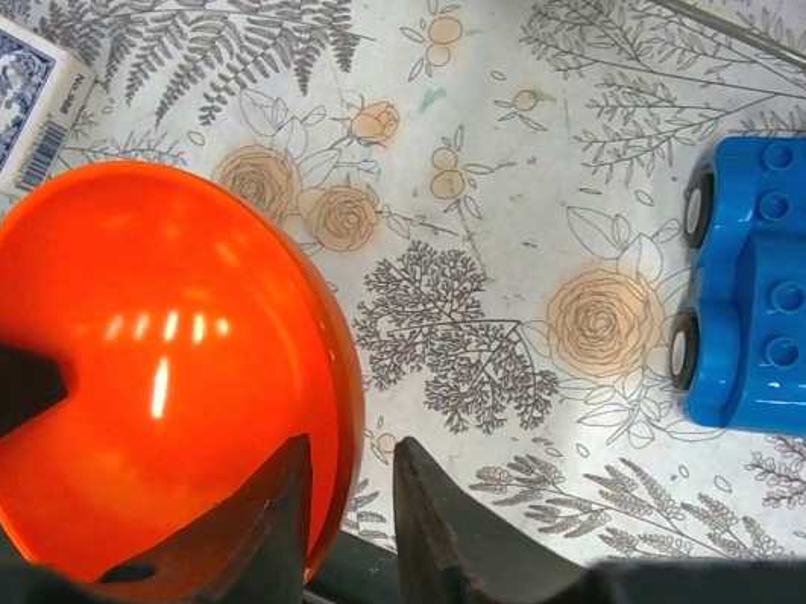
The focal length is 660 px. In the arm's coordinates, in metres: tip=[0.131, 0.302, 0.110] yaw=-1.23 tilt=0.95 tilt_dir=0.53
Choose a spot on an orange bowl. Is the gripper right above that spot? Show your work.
Orange bowl: pixel (141, 281)
Spot straight below the gripper: (351, 452)
Error right in the image: about -0.060 m
Error up in the image: about 0.044 m
Image right, in the arm's axes = (cos(yaw), sin(yaw)) = (cos(-1.23), sin(-1.23)) = (0.334, -0.942)
Image up, in the arm's axes = (-sin(yaw), cos(yaw)) = (0.942, 0.334)
Move = error right * image right + error up * image up = -0.060 * (0.334, -0.942) + 0.044 * (0.942, 0.334) = (0.021, 0.071) m
Goal = tip + move = (0.131, 0.302) + (0.021, 0.071) = (0.152, 0.373) m
Length of the move = sqrt(0.021^2 + 0.071^2) = 0.074 m
Lined up (within 0.02 m)? 0.074 >= 0.02, so no
